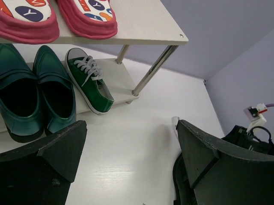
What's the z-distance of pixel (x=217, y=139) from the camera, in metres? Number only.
0.096
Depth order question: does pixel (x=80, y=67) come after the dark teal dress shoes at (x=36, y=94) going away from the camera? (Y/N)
Y.
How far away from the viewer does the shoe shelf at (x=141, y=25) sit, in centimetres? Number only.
36.6
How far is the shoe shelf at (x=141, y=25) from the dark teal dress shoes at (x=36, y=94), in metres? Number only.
0.282
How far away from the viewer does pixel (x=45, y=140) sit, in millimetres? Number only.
96
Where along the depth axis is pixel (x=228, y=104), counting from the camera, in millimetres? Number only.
932
